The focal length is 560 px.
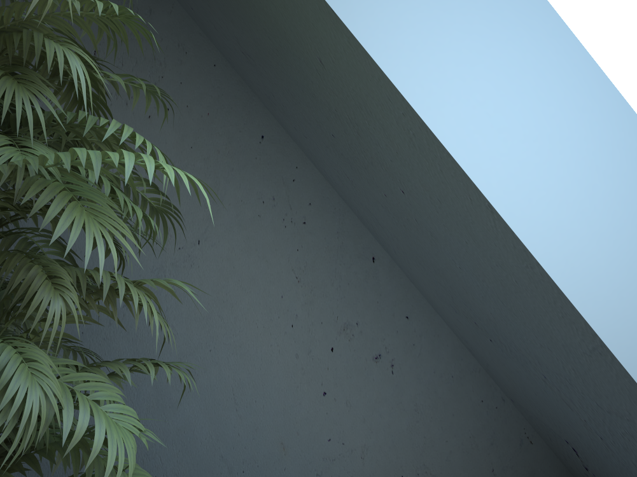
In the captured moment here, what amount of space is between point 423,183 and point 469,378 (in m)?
1.18

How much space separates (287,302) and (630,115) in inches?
52.5

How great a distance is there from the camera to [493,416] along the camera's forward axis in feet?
7.14

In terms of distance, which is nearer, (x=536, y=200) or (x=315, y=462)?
(x=536, y=200)

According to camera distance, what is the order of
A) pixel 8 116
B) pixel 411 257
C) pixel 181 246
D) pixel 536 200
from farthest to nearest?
pixel 181 246, pixel 411 257, pixel 8 116, pixel 536 200

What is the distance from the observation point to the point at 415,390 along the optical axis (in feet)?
7.04

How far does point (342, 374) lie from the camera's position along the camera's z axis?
6.93ft

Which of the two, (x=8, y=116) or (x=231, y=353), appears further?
(x=231, y=353)

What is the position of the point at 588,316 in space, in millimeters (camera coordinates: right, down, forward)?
(500, 144, 1043)

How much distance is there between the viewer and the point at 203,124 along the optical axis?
6.82ft

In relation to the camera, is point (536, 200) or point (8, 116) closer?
point (536, 200)

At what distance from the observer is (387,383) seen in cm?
213

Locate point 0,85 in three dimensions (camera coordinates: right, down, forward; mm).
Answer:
(-507, -245, 903)

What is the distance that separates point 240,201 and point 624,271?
4.45 ft

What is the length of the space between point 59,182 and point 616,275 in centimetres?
99

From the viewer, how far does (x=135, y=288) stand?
3.18 feet

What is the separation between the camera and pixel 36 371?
0.83m

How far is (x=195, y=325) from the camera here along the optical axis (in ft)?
6.75

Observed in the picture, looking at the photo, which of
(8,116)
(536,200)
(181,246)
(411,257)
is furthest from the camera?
(181,246)

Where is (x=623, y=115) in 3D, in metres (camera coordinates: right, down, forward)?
(0.57, -0.23, 1.06)

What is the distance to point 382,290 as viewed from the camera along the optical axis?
2.14m

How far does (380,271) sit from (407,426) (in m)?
0.59

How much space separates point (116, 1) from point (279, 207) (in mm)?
954
